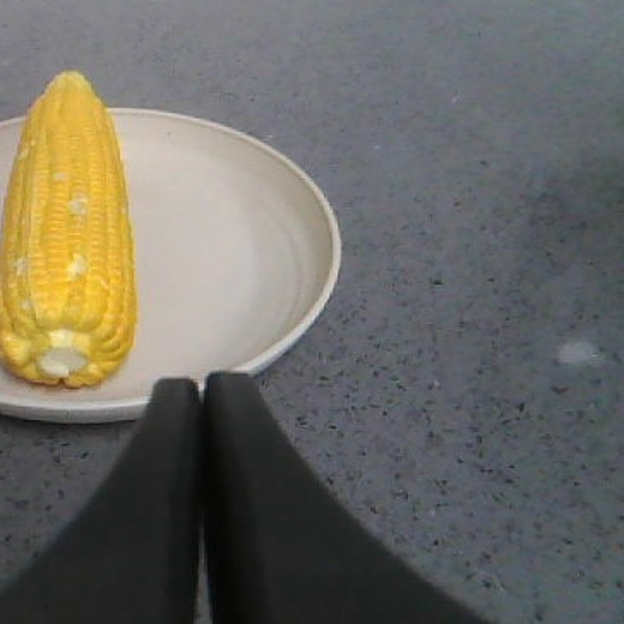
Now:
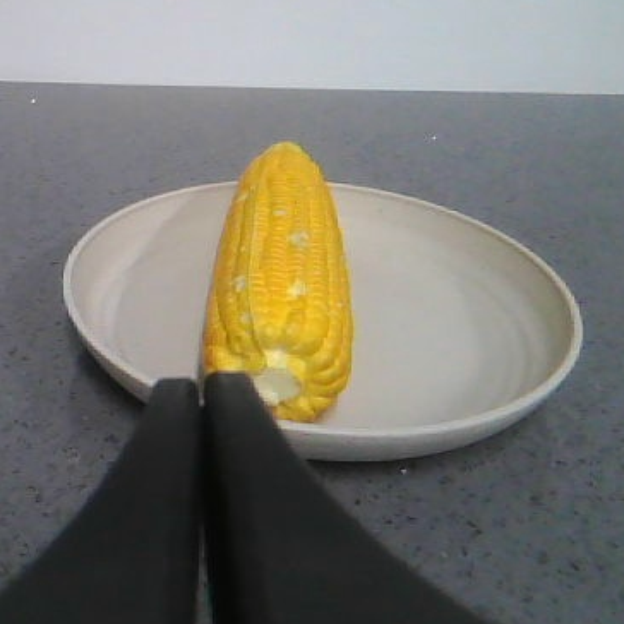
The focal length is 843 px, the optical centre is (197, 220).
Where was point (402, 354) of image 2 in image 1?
[188, 289]
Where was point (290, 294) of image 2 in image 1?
[69, 272]
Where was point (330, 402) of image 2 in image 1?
[117, 363]
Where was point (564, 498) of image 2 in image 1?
[324, 414]
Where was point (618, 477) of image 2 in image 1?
[370, 385]
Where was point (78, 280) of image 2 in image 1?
out of view
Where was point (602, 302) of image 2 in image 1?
[369, 202]
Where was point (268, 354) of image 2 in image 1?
[52, 334]
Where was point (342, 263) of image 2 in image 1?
[123, 216]
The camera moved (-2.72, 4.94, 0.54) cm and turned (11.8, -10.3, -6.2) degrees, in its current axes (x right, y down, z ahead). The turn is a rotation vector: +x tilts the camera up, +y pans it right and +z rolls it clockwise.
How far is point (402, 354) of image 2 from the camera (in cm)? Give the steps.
In image 1: (188, 289)
Lens distortion: small
Without the rotation = (188, 289) rotated by (-11.8, 10.3, 6.2) degrees = (326, 479)
Shift in y = 479 − 354 = 125 px
Pixels from centre = 479 − 220 = 259 px
Depth = (focal length × move down − pixels from centre × move ahead) ÷ shift = (843 × 4.94 − 259 × 0.54) ÷ 125 = (4164.42 − 139.86) ÷ 125 = 4024.56 ÷ 125 = 32.2 cm
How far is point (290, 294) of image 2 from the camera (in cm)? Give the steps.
In image 1: (69, 272)
Lens distortion: small
Without the rotation = (69, 272) rotated by (-11.8, 10.3, 6.2) degrees = (206, 443)
Shift in y = 443 − 294 = 149 px
Pixels from centre = 443 − 220 = 223 px
Depth = (focal length × move down − pixels from centre × move ahead) ÷ shift = (843 × 4.94 − 223 × 0.54) ÷ 149 = (4164.42 − 120.42) ÷ 149 = 4044 ÷ 149 = 27.1 cm
